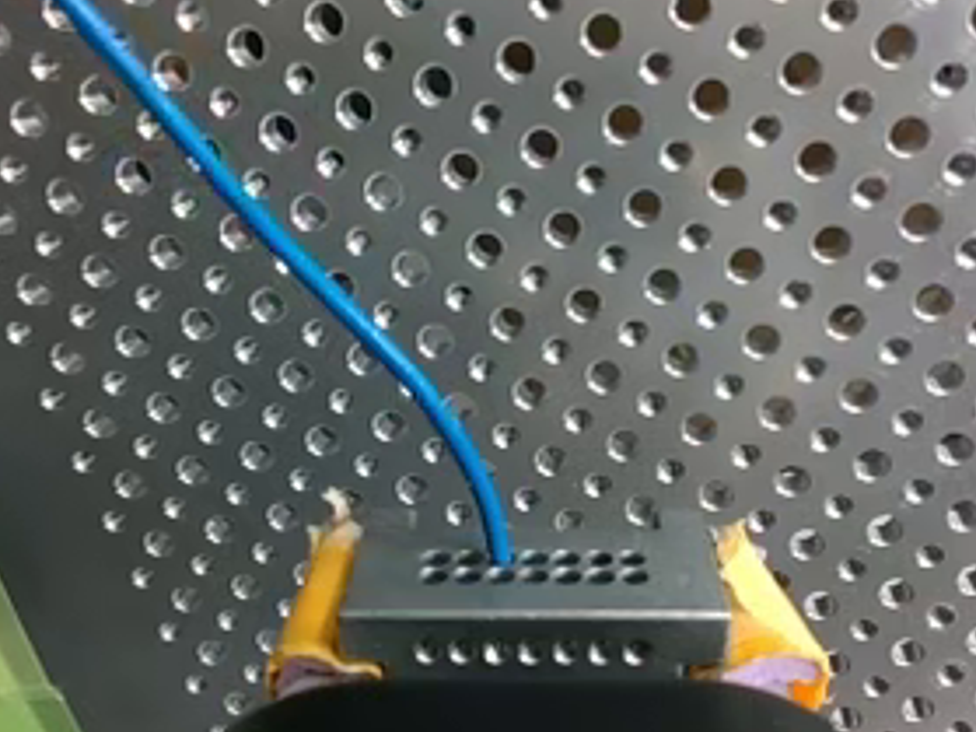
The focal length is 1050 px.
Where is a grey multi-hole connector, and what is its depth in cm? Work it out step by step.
Position in the image: (603, 607)
Edges: (347, 598), (721, 594)
Size in pixels = sqrt((721 - 347)**2 + (598 - 594)**2) = 374 px
True size ~ 3.8 cm
Distance = focal length * true size / size in pixels = 1050 * 3.8 / 374 = 10.7 cm
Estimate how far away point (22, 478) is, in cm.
30.8
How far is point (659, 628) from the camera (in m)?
0.104
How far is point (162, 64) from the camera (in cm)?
25.3
